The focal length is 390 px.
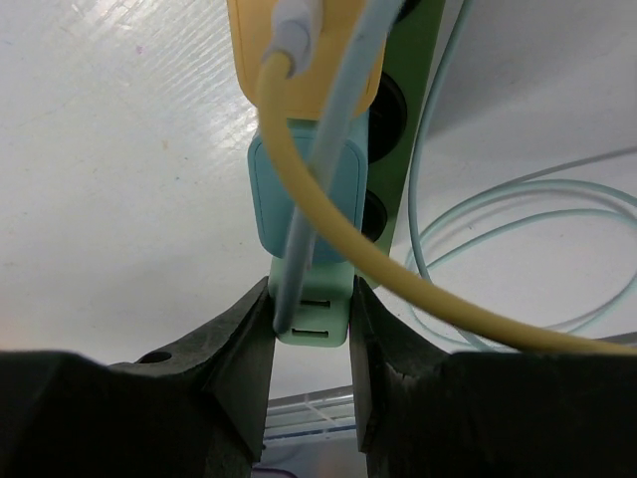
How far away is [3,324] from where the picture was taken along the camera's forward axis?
0.974ft

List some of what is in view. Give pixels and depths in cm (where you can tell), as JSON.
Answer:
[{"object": "pale blue cable", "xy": [296, 254]}, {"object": "yellow cable", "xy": [328, 224]}, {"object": "mint-green plug", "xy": [323, 310], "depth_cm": 12.7}]

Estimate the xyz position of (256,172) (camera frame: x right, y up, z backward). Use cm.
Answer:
(-1.7, 1.5, -9.4)

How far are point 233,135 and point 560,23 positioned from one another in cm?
12.1

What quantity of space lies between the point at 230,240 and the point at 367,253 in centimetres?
14.6

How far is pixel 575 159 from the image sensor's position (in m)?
0.156

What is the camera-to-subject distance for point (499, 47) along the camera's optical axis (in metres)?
0.128

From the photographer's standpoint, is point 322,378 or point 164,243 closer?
point 164,243

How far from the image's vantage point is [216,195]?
0.605 feet

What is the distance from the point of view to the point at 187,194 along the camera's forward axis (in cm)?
18.5

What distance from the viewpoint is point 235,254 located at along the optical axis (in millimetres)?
215

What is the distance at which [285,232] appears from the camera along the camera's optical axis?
0.108 meters

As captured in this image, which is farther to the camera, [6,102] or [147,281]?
[147,281]

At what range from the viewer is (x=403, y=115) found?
4.53 inches

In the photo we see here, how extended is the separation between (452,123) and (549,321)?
162 mm

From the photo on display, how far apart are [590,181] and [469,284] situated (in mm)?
82

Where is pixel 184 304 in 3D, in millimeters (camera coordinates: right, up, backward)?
(-94, -44, -257)

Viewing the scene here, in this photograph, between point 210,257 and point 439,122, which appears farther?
point 210,257
